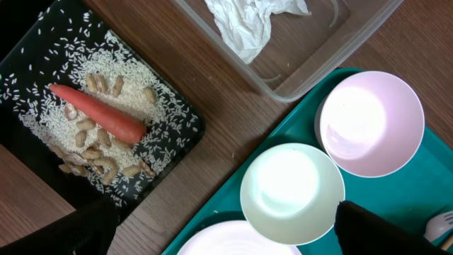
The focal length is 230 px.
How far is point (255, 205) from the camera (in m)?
0.290
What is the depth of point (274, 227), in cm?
28.2
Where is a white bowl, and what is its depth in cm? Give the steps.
Location: (293, 183)
Endpoints: (272, 239), (311, 147)
Apparent size = √((311 − 272)² + (239 − 147)²) = 100 px
True size ≈ 11.7 cm
Distance from the camera = focal length × true size / apparent size = 230 × 11.7 / 100 = 26.9 cm
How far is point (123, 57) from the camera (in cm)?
29.3
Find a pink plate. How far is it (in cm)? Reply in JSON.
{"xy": [230, 238], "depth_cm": 30.6}
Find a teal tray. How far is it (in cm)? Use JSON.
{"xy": [408, 195], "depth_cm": 30.7}
